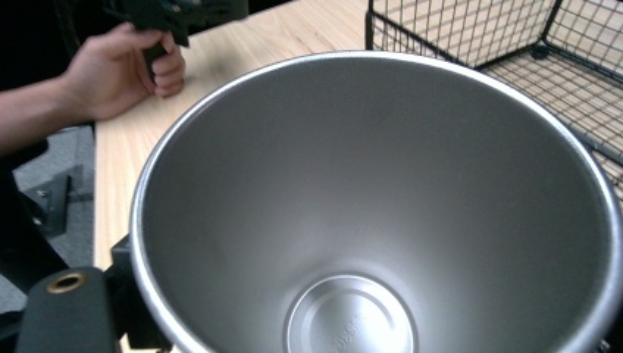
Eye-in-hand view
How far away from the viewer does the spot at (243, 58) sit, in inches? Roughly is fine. I'd estimate 16 inches.
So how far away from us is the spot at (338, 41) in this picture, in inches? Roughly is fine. Maybe 16 inches.
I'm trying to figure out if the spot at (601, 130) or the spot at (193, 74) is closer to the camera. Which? The spot at (601, 130), I think.
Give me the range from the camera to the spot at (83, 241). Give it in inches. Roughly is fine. Its depth is about 42 inches.
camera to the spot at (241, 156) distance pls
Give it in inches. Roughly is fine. Roughly 3 inches.
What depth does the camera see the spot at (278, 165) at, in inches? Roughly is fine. 4 inches from the camera.
